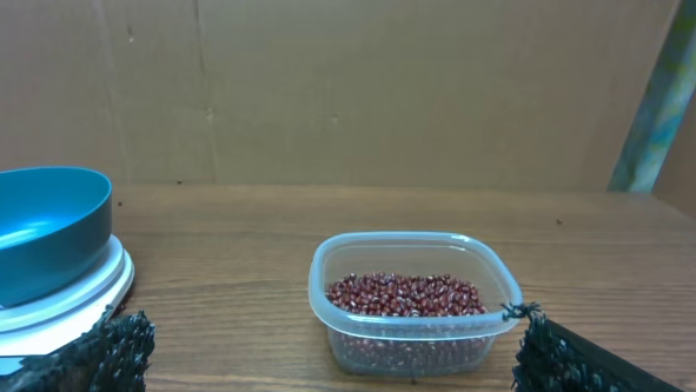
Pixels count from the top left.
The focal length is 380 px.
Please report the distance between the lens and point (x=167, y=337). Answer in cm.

approx. 32.8 cm

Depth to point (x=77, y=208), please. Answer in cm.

approx. 39.2 cm

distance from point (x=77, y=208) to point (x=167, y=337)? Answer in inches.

approx. 7.1 in

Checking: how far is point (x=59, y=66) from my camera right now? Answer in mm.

approx. 541 mm

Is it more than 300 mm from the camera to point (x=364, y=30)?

yep

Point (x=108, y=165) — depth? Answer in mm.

approx. 606 mm

